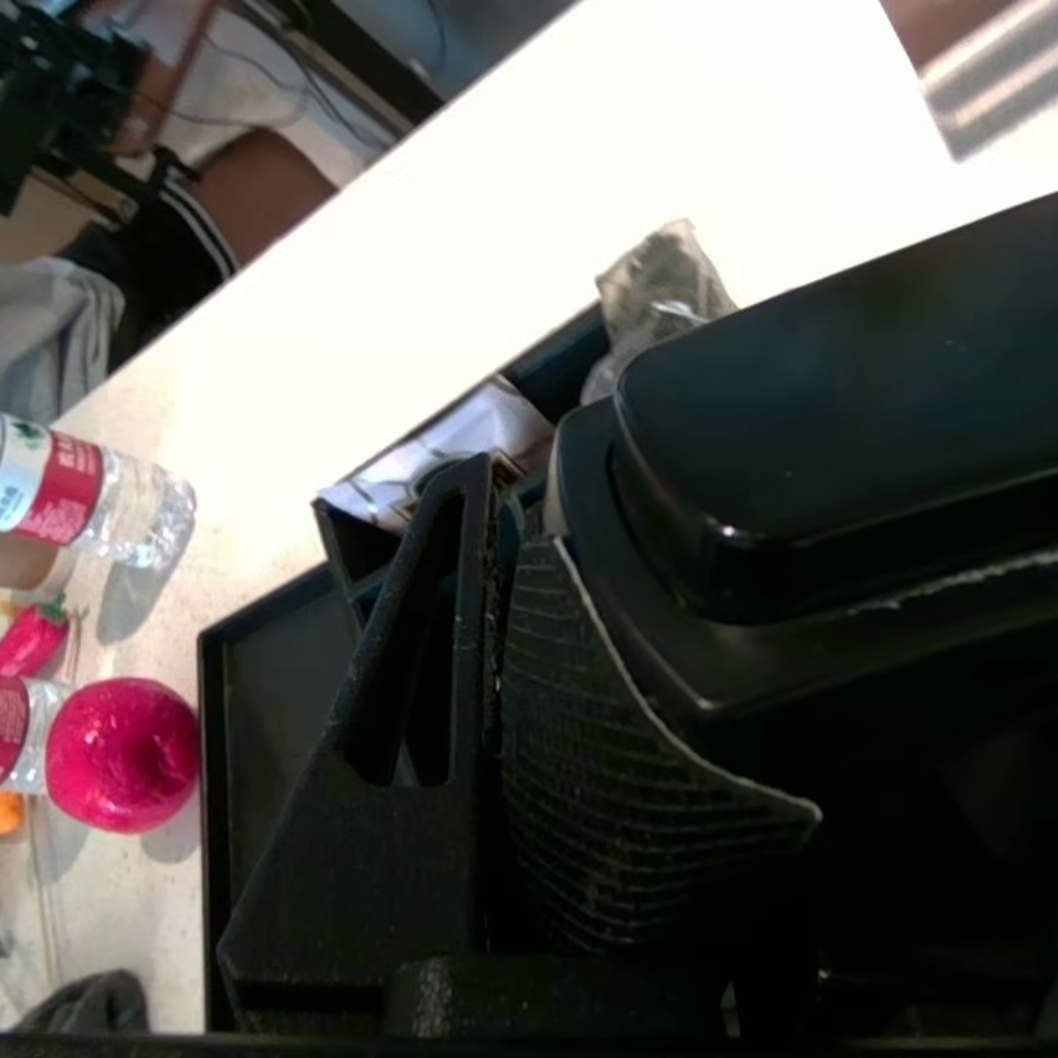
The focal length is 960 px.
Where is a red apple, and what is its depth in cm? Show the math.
Pixel: (124, 753)
Edges: (44, 756), (199, 756)
Span in pixels = 199 − 44 = 155 px
True span ≈ 7.4 cm
Distance from the camera = focal length × true span ÷ span in pixels = 960 × 7.4 ÷ 155 = 45.8 cm
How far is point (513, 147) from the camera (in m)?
0.474
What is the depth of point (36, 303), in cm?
110.1
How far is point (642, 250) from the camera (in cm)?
26.6
